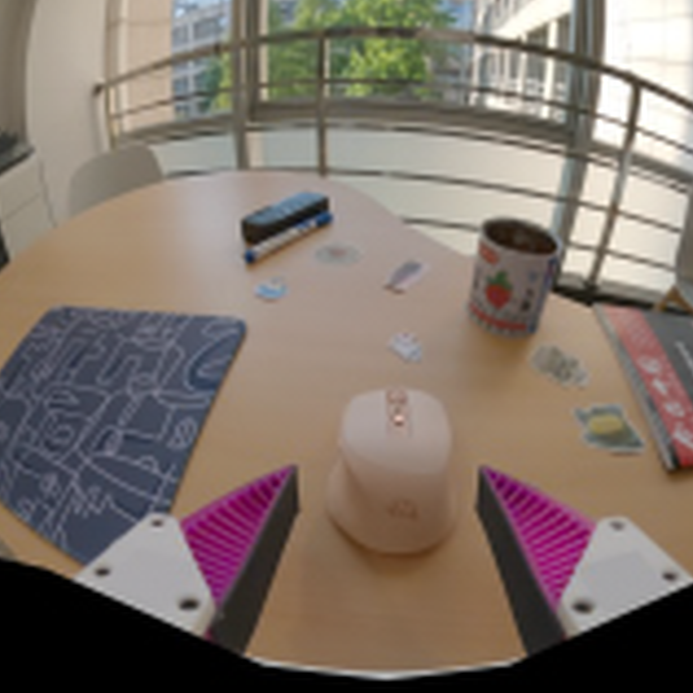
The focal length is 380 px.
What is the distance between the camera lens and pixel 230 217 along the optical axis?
0.54 meters

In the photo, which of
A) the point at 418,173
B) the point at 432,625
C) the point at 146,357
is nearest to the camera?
the point at 432,625

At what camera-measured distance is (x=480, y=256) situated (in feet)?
0.98

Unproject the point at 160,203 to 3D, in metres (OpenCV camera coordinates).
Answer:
(-0.361, -0.263, 0.631)

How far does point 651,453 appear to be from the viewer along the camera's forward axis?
0.697 feet

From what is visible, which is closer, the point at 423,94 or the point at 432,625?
the point at 432,625

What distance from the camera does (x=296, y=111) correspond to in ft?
4.92

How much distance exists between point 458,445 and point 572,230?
1.65 m

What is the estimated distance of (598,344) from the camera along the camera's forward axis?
307mm

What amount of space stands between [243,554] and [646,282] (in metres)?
2.10

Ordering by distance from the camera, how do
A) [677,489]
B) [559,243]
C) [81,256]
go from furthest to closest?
1. [81,256]
2. [559,243]
3. [677,489]

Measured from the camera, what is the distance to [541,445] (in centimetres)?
23.5

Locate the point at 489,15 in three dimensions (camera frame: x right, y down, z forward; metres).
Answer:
(0.526, -1.329, 1.008)

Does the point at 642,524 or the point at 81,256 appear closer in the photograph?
the point at 642,524

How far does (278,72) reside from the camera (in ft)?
4.55

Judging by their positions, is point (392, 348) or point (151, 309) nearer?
point (392, 348)

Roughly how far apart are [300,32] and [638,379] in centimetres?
167.6

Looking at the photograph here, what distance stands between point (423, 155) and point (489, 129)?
0.31 meters

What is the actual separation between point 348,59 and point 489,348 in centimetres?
151.8

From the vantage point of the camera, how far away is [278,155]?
5.402 feet

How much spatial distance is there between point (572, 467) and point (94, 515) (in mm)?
325

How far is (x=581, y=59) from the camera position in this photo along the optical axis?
0.94 metres

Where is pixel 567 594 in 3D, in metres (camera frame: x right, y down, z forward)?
(0.050, 0.060, 0.064)
